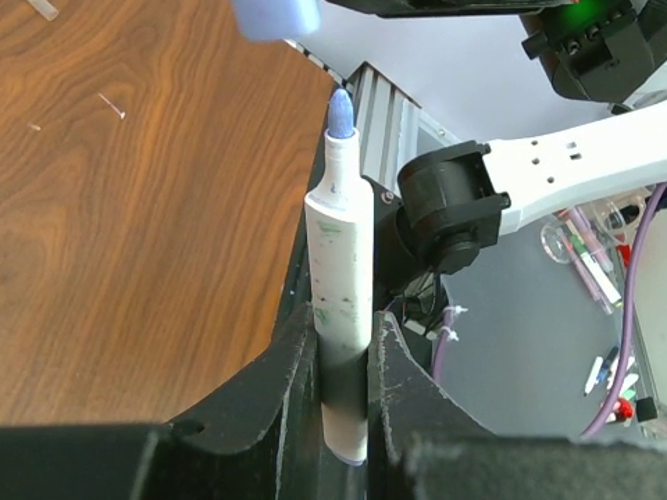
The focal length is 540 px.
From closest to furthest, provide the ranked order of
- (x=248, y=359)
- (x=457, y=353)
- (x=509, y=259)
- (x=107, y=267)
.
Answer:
1. (x=107, y=267)
2. (x=248, y=359)
3. (x=457, y=353)
4. (x=509, y=259)

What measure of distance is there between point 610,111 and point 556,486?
73.3 centimetres

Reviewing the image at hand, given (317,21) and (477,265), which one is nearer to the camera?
(317,21)

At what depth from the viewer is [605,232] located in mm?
864

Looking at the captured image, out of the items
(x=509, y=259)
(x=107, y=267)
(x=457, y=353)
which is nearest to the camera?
(x=107, y=267)

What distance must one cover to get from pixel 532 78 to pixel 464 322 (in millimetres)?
328

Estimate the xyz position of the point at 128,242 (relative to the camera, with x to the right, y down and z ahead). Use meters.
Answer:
(-0.138, -0.005, 0.377)

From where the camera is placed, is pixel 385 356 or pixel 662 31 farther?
pixel 662 31

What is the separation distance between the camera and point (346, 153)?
89 millimetres

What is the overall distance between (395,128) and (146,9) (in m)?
0.301

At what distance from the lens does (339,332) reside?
11.5 centimetres

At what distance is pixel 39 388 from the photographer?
12.07 inches

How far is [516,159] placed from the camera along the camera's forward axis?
0.401 m

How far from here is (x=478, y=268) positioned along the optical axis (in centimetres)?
62.1

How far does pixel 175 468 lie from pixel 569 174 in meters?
0.399

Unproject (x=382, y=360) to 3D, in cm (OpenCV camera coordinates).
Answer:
(0.9, 2.1, 10.3)

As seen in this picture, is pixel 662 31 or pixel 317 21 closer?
pixel 317 21

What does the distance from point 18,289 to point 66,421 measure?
0.262 feet

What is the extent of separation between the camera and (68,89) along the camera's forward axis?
1.318 feet

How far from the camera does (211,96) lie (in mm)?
491

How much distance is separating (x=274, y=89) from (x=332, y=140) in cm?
49.1

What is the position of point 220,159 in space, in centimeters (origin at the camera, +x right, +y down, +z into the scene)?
(-9.5, -7.7, 46.3)

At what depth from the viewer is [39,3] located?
415mm
